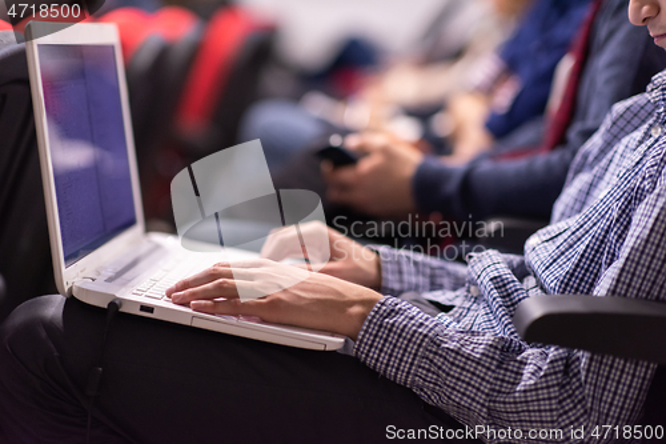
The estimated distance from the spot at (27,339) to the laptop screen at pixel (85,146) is eight inches.
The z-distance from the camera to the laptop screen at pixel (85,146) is twenty-seven inches.
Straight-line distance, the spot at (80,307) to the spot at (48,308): one inch.
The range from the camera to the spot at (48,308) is twenty-five inches.
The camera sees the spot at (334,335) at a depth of twenty-four inches.
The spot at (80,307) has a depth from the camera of twenty-five inches.
